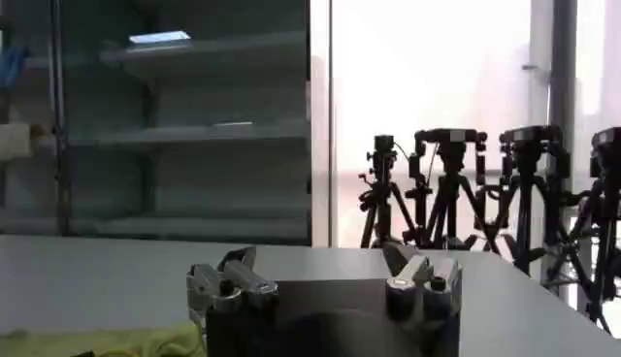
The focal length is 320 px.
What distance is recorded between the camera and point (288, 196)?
1.51 m

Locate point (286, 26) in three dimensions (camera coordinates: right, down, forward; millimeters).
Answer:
(-132, -757, 1535)

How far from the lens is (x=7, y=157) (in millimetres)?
1340

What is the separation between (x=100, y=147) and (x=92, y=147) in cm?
3.9

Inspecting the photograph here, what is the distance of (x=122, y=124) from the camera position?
57.56 inches

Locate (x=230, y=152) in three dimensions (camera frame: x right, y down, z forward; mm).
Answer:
(-405, -154, 1551)

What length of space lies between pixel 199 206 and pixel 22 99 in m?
1.08

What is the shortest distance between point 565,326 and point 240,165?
138.4 centimetres

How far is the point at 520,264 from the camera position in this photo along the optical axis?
1137 millimetres

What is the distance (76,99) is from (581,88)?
2174 mm

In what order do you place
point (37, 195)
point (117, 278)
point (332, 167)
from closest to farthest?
1. point (117, 278)
2. point (332, 167)
3. point (37, 195)

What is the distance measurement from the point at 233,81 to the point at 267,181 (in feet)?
1.70

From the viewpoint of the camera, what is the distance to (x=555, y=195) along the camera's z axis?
103.5cm

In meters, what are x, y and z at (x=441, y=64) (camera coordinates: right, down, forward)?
(0.629, -0.592, 1.575)

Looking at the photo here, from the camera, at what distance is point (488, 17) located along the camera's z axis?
1.53 meters

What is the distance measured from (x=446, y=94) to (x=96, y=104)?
1581mm

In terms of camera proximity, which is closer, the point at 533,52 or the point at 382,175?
the point at 382,175

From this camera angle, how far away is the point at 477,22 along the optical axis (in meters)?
1.54

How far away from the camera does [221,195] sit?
156.7cm

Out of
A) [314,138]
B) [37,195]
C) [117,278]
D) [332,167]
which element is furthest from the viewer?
[37,195]

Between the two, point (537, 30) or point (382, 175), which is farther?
point (537, 30)

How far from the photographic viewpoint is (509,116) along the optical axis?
154.9cm

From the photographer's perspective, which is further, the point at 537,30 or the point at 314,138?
the point at 537,30
